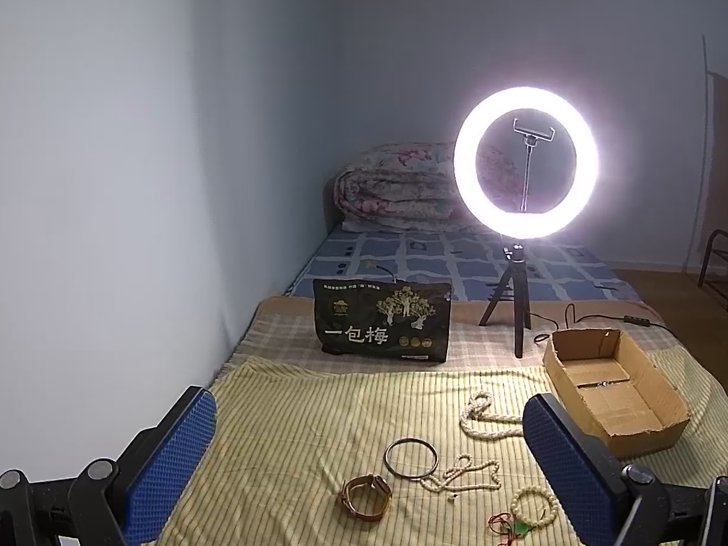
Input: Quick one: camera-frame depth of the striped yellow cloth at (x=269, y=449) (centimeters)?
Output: 46.7 centimeters
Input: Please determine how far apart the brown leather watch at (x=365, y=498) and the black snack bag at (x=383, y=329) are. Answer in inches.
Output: 12.2 inches
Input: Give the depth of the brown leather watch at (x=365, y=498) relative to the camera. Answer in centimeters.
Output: 40.1 centimeters
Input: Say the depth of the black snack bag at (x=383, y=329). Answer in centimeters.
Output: 65.0 centimeters
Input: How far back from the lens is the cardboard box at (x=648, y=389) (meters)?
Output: 0.474 meters
